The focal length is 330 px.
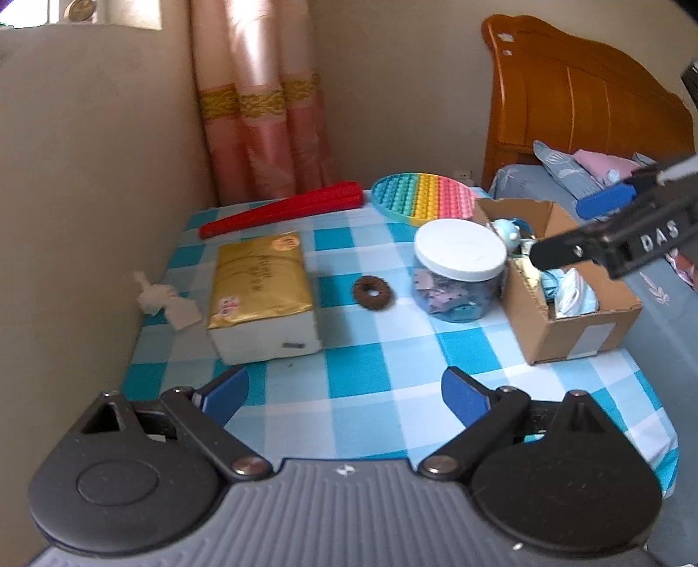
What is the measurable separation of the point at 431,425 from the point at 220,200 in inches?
26.03

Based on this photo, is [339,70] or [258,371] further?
[339,70]

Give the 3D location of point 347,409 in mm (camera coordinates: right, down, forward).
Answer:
(1, 98, 263)

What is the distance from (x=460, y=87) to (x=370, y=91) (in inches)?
14.23

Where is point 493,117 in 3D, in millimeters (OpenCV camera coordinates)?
(557, -665, 1008)

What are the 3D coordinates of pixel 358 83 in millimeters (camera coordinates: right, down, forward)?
(46, -757, 999)

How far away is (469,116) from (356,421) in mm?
1270

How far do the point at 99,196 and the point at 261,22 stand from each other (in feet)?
1.324

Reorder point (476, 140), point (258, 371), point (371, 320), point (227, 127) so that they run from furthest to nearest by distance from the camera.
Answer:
point (476, 140)
point (227, 127)
point (371, 320)
point (258, 371)

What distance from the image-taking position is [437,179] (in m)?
0.599

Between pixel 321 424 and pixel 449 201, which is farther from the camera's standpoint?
pixel 449 201

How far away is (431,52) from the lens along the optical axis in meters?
0.930

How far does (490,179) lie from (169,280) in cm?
117.6

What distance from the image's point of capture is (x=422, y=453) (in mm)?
228

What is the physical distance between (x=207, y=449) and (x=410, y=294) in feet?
1.062

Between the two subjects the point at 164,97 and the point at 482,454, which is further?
the point at 164,97

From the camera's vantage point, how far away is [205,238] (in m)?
0.483

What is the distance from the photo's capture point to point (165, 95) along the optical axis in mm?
399

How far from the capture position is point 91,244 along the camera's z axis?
0.821 ft

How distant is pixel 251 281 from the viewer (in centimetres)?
29.7

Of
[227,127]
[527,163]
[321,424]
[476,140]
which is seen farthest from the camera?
[476,140]

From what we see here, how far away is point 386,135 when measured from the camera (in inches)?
45.01

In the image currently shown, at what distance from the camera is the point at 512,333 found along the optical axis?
0.316 metres
